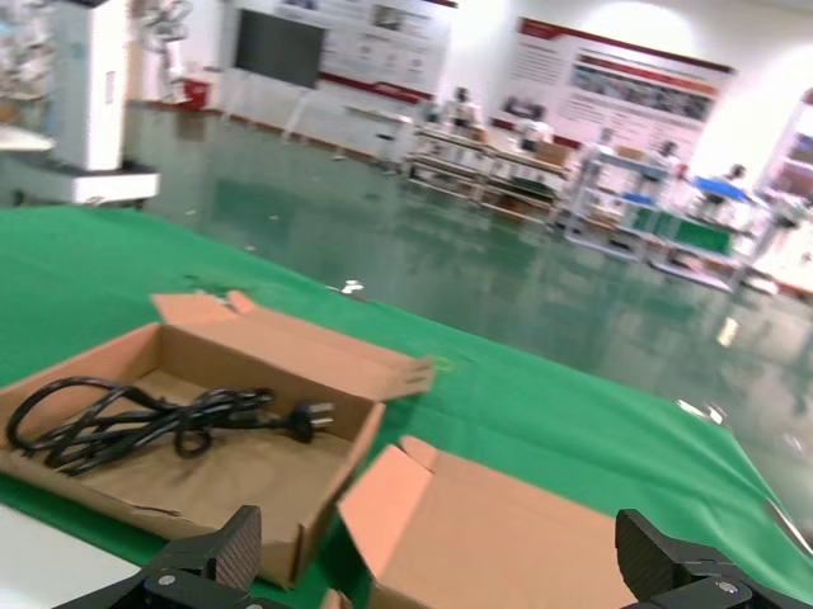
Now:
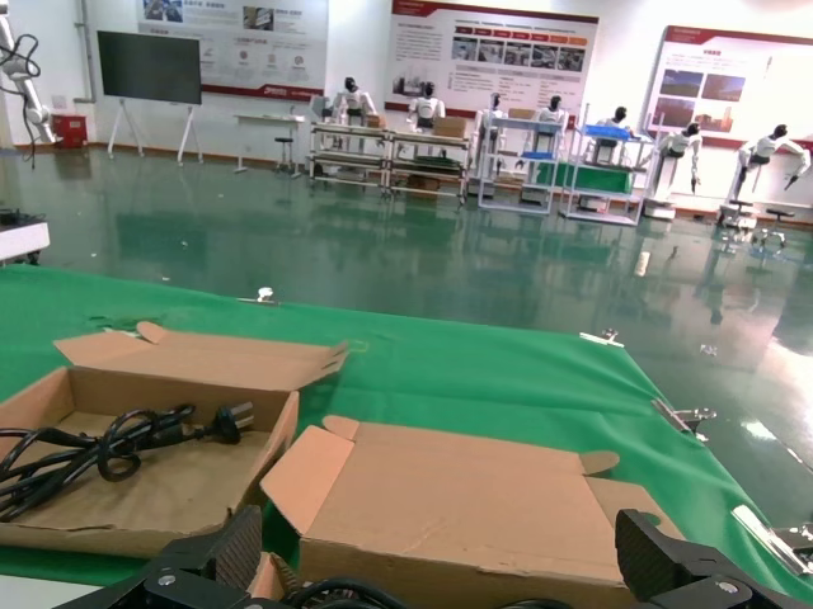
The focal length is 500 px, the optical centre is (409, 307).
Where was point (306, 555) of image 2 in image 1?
[376, 605]
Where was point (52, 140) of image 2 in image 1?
[178, 100]
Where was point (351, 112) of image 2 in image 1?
[456, 121]
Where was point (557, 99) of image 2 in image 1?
[670, 145]
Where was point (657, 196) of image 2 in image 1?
[759, 265]
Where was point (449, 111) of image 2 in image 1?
[555, 137]
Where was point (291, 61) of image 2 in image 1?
[409, 63]
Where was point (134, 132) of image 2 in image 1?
[249, 106]
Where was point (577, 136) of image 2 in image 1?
[684, 186]
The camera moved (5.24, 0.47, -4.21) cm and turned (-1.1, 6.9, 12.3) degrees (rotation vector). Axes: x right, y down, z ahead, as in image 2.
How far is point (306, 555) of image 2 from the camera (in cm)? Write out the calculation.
In image 1: (376, 605)
Lens distortion: small
With the camera's turn undone = (376, 605) rotated by (1.1, -6.9, -12.3) degrees = (379, 601)
Shift in x = 379 - 306 = 73 px
Pixels from centre = 379 - 409 = -30 px
Depth = (focal length * move right - pixels from centre * move ahead) / shift = (500 * 5.24 - (-30) * (-4.21)) / 73 = (2620 - 126.3) / 73 = 2493.7 / 73 = 34.2 cm
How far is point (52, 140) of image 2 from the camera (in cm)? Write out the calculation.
In image 1: (178, 100)
Lens distortion: small
With the camera's turn undone = (178, 100) rotated by (1.1, -6.9, -12.3) degrees = (54, 138)
Shift in x = 54 - 52 = 2 px, too small to triangulate
Depth ~ 269.0 cm
